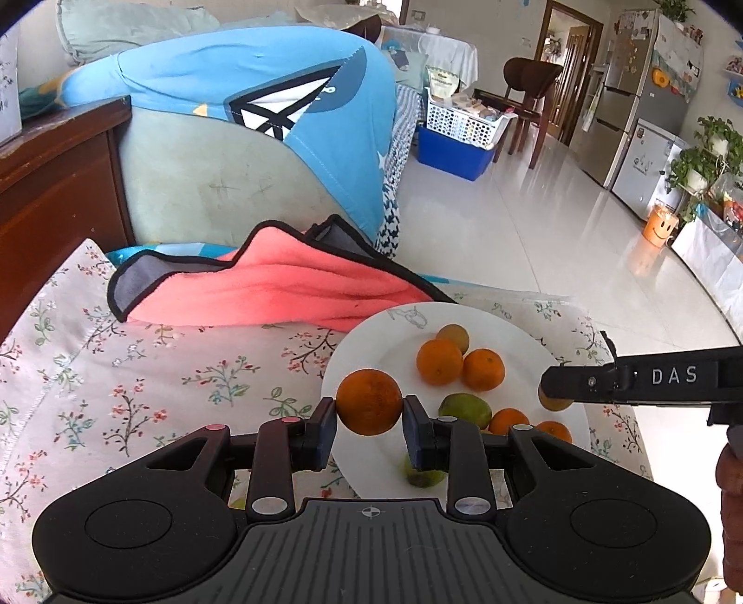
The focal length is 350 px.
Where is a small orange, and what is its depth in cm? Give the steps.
Location: (483, 372)
Endpoints: (483, 348), (483, 390)
Size in pixels = 390 − 348 = 42 px
Physical size ≈ 3.1 cm
Distance = focal length × physical size ÷ size in pixels = 350 × 3.1 ÷ 42 = 25.8 cm
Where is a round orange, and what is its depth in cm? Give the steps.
Location: (367, 397)
Endpoints: (368, 369), (368, 435)
Size in pixels = 435 − 369 = 66 px
Physical size ≈ 2.8 cm
Distance = focal length × physical size ÷ size in pixels = 350 × 2.8 ÷ 66 = 14.8 cm
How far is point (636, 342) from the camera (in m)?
0.88
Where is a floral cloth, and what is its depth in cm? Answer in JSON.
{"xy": [94, 393], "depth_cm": 19.8}
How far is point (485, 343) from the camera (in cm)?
28.3
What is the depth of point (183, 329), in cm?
26.1
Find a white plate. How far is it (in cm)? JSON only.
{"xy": [385, 343], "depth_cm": 26.5}
